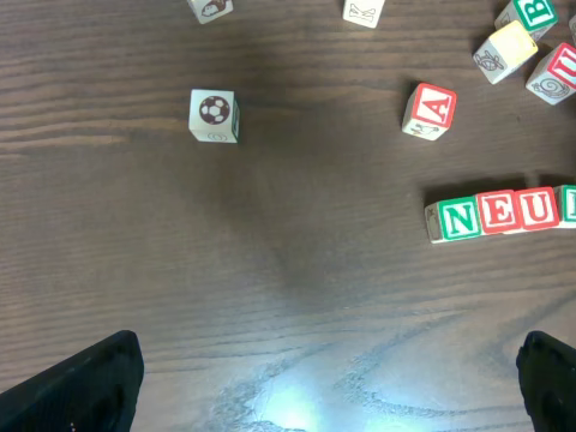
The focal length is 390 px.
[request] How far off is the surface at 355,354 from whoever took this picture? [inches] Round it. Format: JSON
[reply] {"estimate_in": 11}
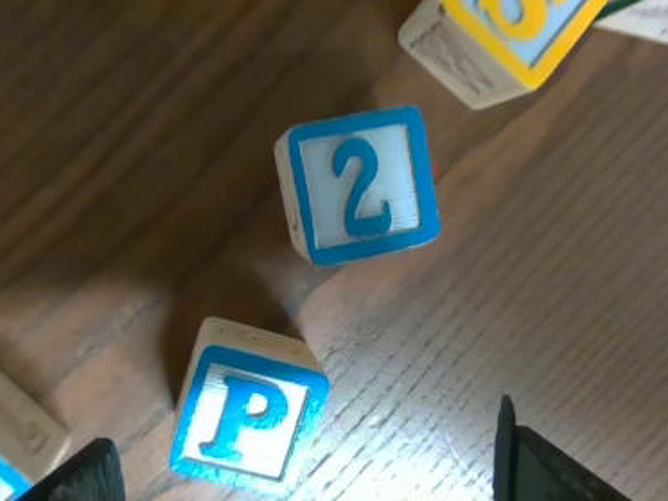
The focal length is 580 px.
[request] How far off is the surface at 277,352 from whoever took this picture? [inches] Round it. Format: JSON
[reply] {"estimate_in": 5}
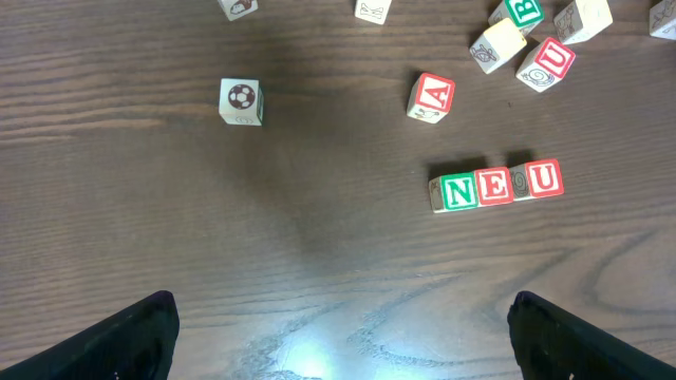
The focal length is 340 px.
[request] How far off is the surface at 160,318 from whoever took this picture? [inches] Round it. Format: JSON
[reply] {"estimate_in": 4}
